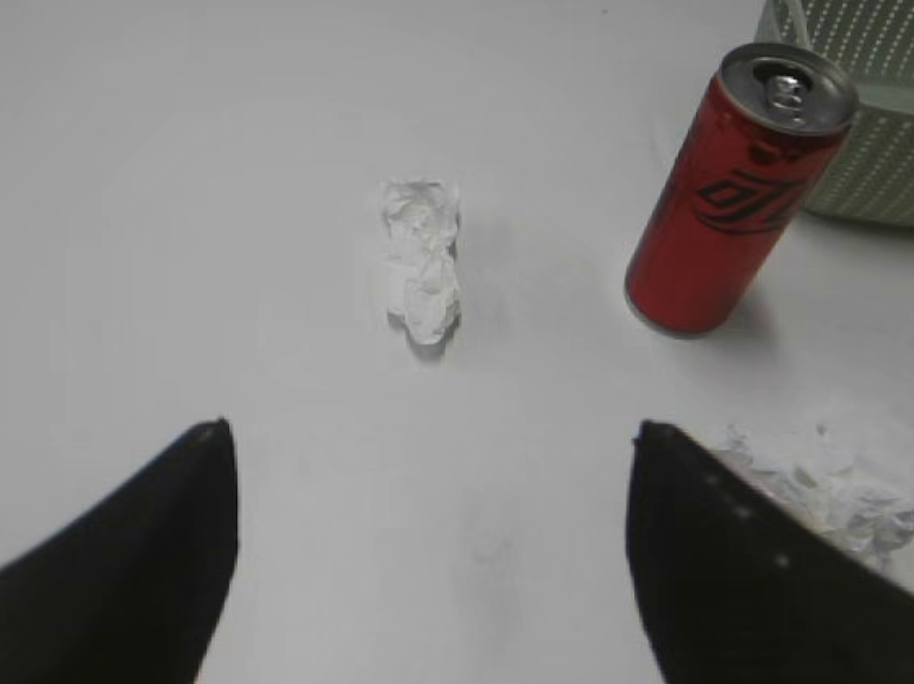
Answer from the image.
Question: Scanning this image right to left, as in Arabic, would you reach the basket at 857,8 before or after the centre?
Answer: before

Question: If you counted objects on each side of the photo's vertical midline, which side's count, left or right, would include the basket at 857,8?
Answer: right

